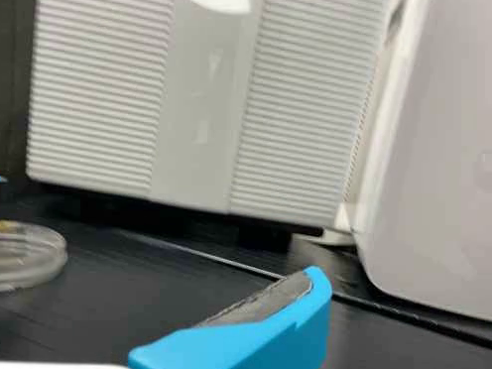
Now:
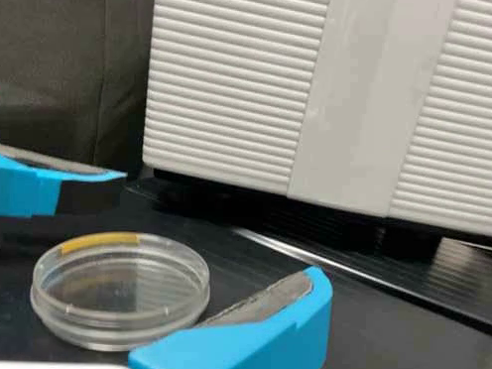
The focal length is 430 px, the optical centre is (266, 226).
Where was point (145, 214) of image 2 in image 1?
[30, 219]
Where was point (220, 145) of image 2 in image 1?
[91, 159]
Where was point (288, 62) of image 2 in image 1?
[137, 95]
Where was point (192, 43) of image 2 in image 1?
[62, 82]
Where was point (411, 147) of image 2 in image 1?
[239, 156]
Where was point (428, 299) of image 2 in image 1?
[253, 266]
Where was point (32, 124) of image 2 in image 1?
out of view
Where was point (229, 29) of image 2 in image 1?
[90, 71]
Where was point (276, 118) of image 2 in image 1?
[133, 137]
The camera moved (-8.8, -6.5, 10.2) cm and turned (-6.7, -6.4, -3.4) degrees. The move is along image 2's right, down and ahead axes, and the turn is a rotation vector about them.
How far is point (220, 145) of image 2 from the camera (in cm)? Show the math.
Match in image 1: (91, 159)
Lens distortion: small
Without the rotation = (91, 159) rotated by (6.7, 6.4, 3.4) degrees = (147, 101)
Disparity in x = 147 - 220 = -73 px
Pixels from centre = 147 - 266 = -119 px
Depth = (focal length * move right - pixels from centre * move ahead) / disparity = (430 * (-8.8) - (-119) * 10.2) / (-73) = (-3784 - (-1213.8)) / (-73) = -2570.2 / (-73) = 35.2 cm
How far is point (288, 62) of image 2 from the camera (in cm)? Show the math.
Match in image 1: (137, 95)
Lens distortion: small
Without the rotation = (137, 95) rotated by (6.7, 6.4, 3.4) degrees = (193, 36)
Disparity in x = 193 - 288 = -95 px
Pixels from centre = 193 - 266 = -73 px
Depth = (focal length * move right - pixels from centre * move ahead) / disparity = (430 * (-8.8) - (-73) * 10.2) / (-95) = (-3784 - (-744.6)) / (-95) = -3039.4 / (-95) = 32.0 cm
